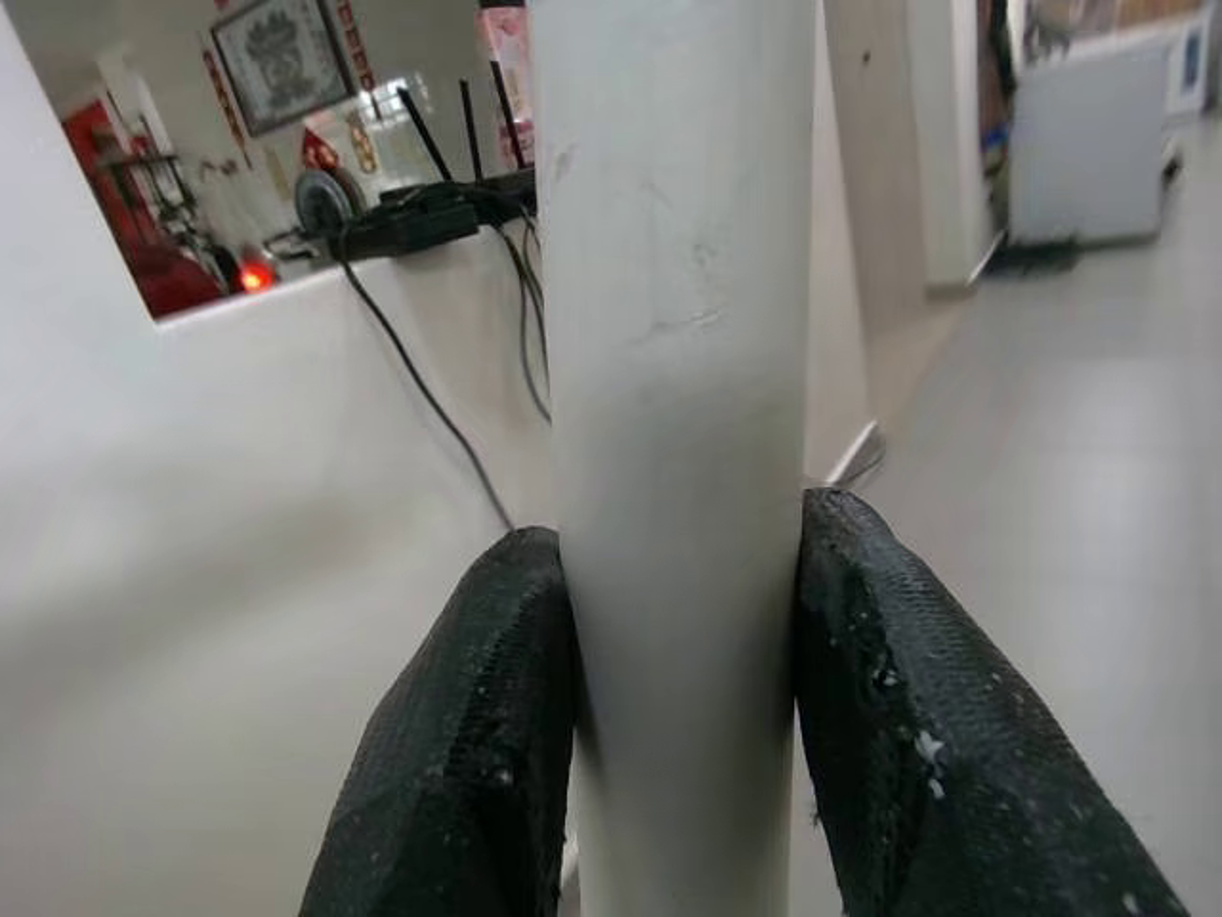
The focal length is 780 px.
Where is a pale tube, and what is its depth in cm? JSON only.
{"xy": [673, 106], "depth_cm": 6.8}
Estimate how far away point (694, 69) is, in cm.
6.7
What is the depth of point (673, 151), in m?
0.068
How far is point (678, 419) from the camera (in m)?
0.072
